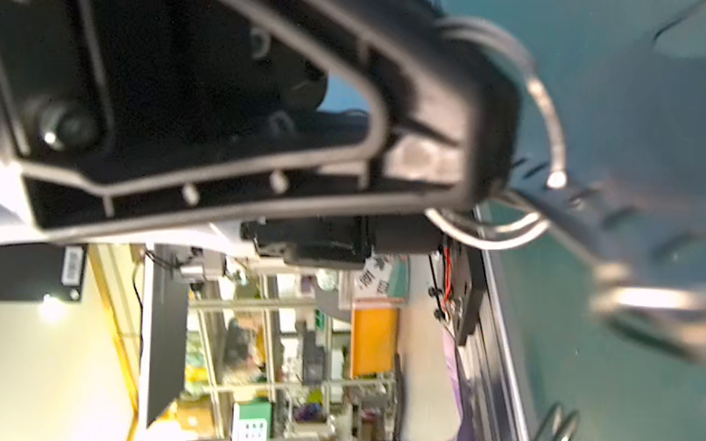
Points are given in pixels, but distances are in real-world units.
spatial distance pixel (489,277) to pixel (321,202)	11.8 inches.
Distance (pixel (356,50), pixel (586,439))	7.7 inches.
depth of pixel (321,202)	3.2 inches.
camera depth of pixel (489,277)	14.3 inches.
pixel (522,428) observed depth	11.6 inches.
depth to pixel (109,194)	3.6 inches.
